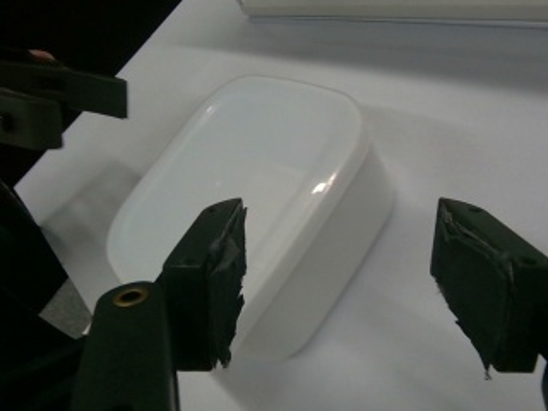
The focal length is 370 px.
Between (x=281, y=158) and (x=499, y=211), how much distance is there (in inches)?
4.10

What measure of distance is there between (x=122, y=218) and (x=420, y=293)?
0.154m

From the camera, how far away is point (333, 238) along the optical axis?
174mm

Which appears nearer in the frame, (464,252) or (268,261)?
(464,252)

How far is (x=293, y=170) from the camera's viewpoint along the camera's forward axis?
0.152 metres

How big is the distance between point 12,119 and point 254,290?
139 millimetres

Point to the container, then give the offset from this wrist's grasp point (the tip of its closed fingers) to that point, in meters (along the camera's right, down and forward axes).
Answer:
(257,192), offset (-0.026, -0.012, 0.047)

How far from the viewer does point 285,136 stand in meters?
0.165

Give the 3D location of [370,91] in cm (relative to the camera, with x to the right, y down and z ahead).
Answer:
(6.5, -7.6, 24.4)

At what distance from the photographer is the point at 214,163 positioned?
0.184 metres

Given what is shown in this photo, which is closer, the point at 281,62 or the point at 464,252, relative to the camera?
the point at 464,252

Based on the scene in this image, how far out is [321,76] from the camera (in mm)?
278

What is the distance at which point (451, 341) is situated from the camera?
0.150m

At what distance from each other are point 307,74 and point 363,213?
0.148m

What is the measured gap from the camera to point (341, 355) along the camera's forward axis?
173 mm

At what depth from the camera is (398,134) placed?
216 millimetres

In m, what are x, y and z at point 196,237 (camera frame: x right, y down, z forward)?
(-0.016, 0.007, 0.081)

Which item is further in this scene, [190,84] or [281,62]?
[190,84]
